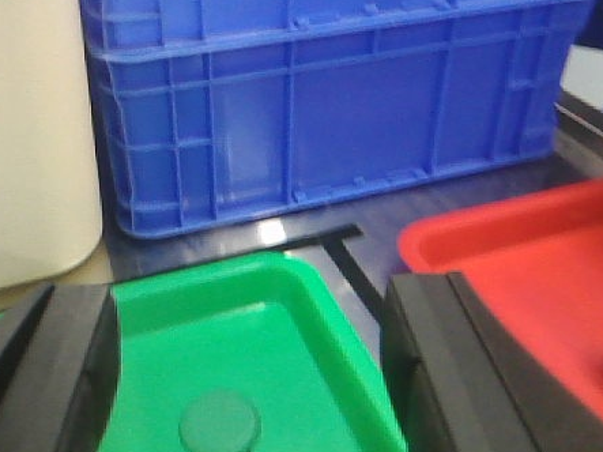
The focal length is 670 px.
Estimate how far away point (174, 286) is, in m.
0.454
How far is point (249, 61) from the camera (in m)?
0.489
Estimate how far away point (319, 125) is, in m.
0.541
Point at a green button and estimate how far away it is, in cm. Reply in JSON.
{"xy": [219, 441], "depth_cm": 30.2}
